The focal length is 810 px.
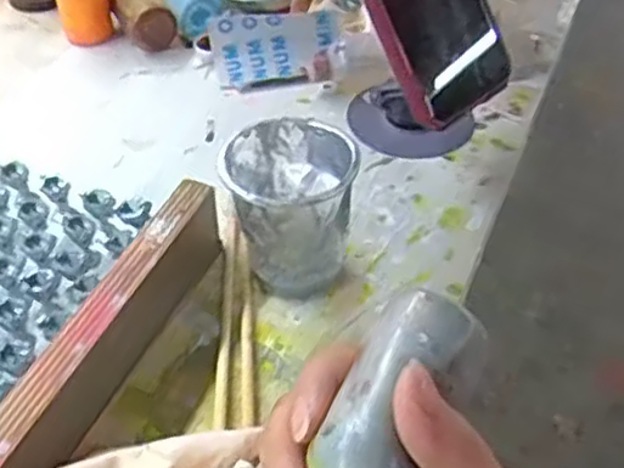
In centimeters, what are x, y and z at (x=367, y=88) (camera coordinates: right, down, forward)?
(3.9, -10.1, 55.8)

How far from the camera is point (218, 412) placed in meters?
0.38

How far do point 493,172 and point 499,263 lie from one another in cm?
125.7

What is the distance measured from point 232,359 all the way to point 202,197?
0.09m

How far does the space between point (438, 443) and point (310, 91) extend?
0.36 meters

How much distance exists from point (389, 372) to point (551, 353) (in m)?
1.23

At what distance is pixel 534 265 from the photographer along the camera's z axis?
1733 mm

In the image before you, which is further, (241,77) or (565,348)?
(565,348)

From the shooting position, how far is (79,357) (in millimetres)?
349

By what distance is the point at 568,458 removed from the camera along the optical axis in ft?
4.22

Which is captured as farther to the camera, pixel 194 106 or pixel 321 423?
pixel 194 106

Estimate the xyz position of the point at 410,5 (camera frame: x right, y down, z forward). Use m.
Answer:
(0.057, -0.132, 0.460)

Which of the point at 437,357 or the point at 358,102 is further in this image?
the point at 358,102

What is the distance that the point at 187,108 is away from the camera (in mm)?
557

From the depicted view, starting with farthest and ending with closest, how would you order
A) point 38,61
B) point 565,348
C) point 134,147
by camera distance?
point 565,348 → point 38,61 → point 134,147

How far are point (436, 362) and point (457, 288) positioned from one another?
0.608 feet

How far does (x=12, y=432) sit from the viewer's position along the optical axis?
32.4 cm

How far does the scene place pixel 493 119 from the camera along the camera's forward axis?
0.54m

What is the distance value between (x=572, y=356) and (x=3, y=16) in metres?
1.11

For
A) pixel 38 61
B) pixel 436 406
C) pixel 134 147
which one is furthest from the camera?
pixel 38 61

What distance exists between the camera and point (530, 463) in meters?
1.28

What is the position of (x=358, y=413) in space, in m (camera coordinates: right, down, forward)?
(0.014, 0.053, 0.246)

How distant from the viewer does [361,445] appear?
0.795ft
